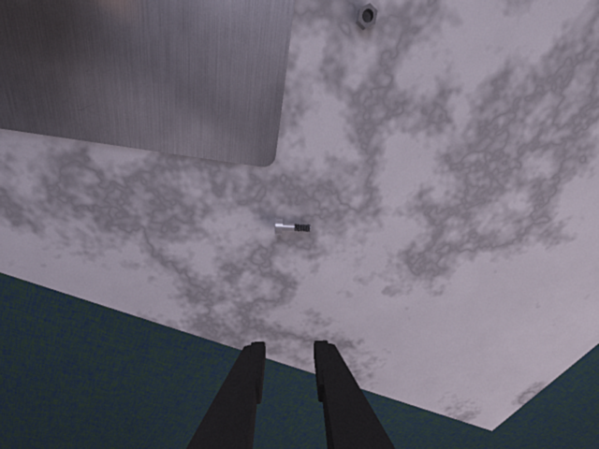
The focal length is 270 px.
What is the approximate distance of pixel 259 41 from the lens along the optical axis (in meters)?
0.196

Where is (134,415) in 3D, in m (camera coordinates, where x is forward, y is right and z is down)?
(1.410, -0.870, 1.008)

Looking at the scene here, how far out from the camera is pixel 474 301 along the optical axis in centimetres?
31.0

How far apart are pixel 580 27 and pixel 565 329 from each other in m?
0.335

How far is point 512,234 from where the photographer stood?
277mm

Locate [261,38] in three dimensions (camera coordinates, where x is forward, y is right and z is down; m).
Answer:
(0.195, -0.028, -0.135)

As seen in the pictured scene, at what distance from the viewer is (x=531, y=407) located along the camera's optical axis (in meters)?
1.595

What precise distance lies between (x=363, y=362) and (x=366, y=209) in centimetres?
20.7

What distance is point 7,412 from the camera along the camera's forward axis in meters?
1.344

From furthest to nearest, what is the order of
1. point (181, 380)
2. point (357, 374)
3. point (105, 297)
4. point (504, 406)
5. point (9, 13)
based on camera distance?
point (181, 380) > point (504, 406) > point (357, 374) > point (105, 297) > point (9, 13)

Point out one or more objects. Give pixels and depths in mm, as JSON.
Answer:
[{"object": "bolt", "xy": [289, 226], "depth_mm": 246}, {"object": "nut", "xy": [372, 14], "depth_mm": 191}]

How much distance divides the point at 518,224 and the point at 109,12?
0.393 metres

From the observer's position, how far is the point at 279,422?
59.27 inches

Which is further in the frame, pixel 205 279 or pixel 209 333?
pixel 209 333

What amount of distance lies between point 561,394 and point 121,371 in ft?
7.917

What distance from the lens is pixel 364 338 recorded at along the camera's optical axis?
32.2cm

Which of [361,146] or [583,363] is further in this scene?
[583,363]

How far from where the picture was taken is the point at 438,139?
0.234 meters
